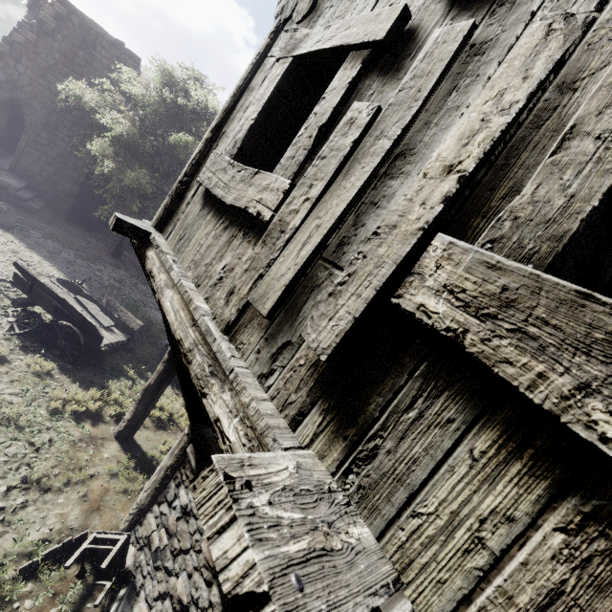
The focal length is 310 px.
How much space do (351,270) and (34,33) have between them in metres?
25.3

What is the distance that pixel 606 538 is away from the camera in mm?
680

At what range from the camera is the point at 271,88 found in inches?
97.0

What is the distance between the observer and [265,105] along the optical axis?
2.46 m

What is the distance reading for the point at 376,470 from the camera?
1.03m

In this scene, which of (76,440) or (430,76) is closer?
(430,76)

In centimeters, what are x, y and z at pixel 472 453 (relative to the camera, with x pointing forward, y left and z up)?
(89, -48, -43)

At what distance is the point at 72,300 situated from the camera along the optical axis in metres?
9.60

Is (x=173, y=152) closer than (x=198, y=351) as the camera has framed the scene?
No

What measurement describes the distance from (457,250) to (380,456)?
2.44ft

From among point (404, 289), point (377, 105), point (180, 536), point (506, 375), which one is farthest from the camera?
point (180, 536)

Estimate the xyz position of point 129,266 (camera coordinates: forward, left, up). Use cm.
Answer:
(1902, 1096, 247)

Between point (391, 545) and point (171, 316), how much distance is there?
5.91 ft

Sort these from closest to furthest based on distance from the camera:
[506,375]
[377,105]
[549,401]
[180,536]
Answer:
[549,401] → [506,375] → [377,105] → [180,536]

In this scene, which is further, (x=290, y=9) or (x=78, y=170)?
(x=78, y=170)

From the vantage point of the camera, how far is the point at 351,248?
143 cm

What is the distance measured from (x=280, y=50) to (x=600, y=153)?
8.59ft

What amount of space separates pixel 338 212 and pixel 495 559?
4.49 feet

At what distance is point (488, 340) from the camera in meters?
0.88

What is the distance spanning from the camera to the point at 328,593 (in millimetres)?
718

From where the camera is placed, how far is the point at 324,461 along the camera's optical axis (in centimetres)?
116

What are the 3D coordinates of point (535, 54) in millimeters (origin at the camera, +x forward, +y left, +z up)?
(1162, -870, 957)

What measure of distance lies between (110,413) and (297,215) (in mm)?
8152
